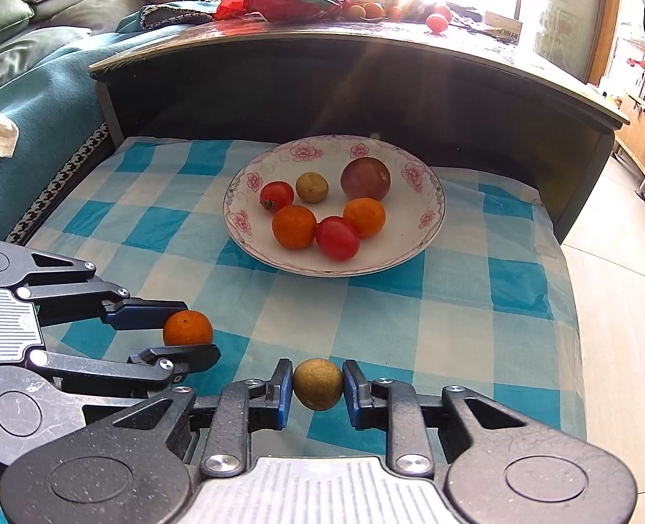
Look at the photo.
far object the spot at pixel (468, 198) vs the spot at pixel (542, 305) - the spot at pixel (468, 198)
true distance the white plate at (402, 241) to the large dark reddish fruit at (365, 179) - 6 cm
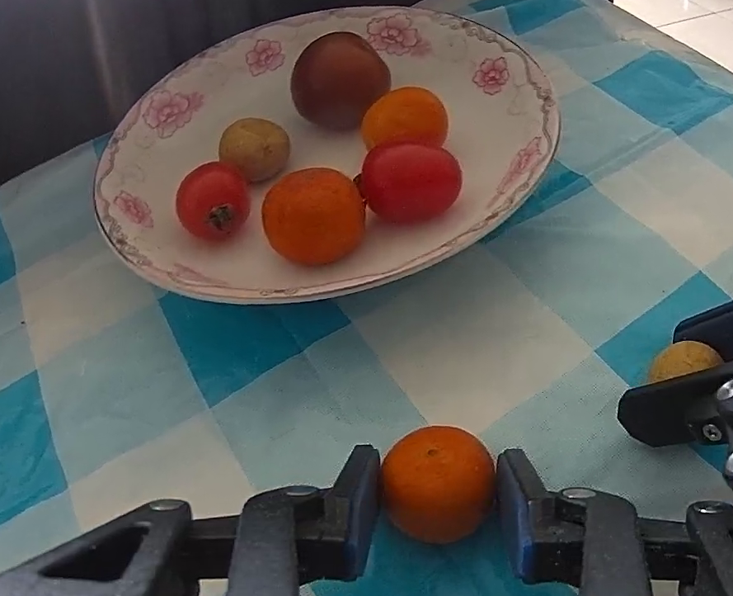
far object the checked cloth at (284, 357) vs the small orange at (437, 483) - the checked cloth
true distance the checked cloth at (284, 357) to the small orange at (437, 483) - 8 cm
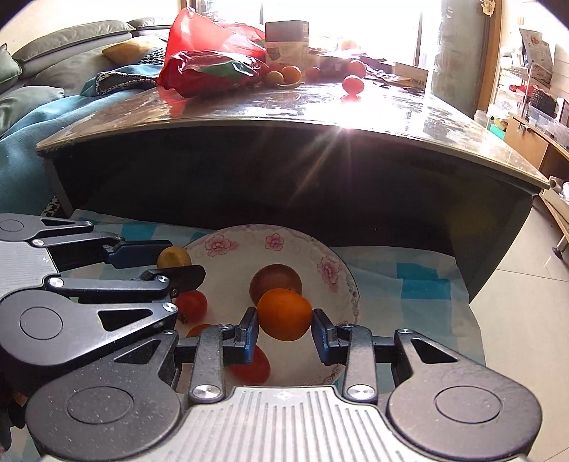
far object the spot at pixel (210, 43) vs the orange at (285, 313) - the spot at pixel (210, 43)
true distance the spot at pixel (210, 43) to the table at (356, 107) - 39 cm
